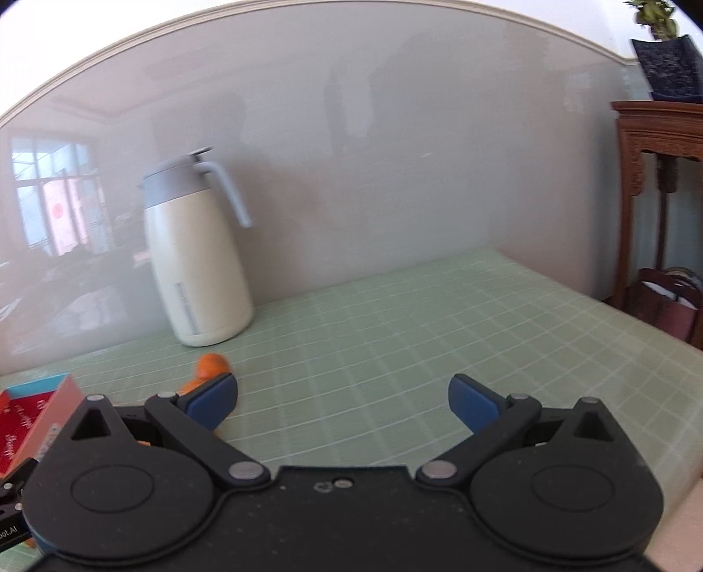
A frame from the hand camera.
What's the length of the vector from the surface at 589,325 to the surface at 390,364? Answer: Estimated: 24.1 cm.
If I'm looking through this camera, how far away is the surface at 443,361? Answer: Estimated at 31.7 cm.
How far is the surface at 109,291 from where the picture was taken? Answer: Roughly 49.0 cm from the viewpoint.
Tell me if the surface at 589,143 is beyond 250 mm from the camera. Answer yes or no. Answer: yes
